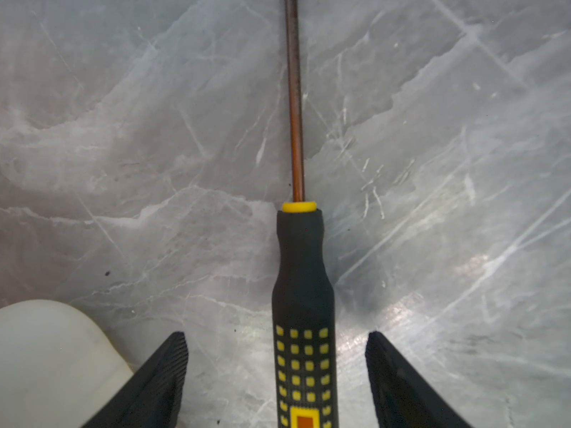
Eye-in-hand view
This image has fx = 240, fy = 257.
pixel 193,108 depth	4 in
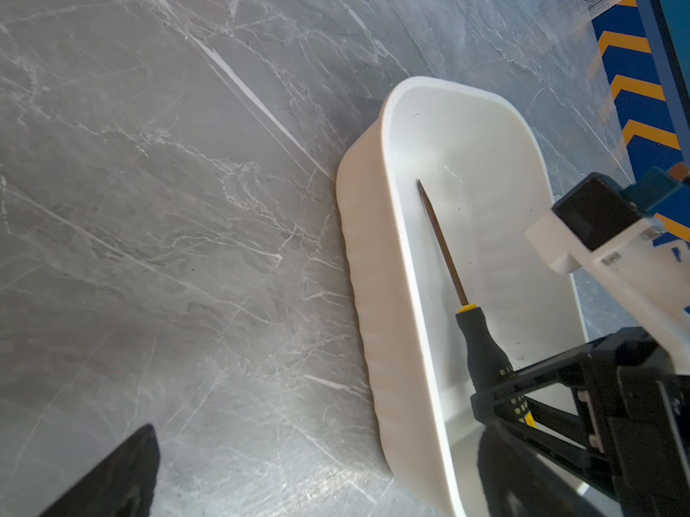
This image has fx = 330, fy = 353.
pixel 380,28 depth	11 in
